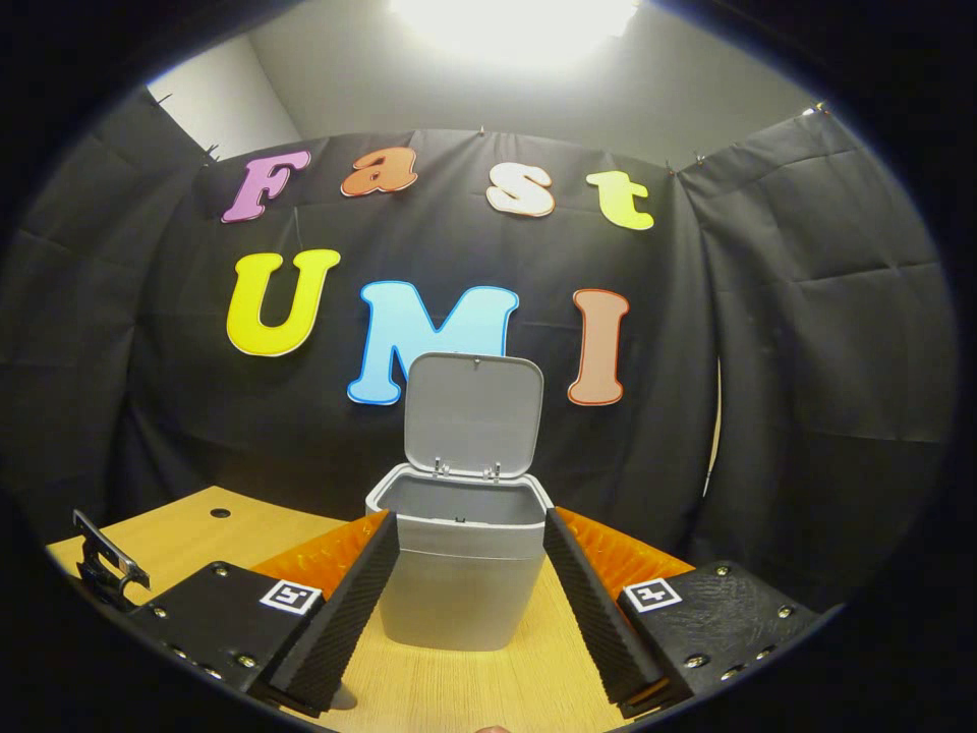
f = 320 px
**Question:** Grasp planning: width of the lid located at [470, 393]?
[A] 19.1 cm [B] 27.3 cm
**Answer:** A

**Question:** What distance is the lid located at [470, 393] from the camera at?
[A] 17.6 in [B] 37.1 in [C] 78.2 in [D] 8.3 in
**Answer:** A

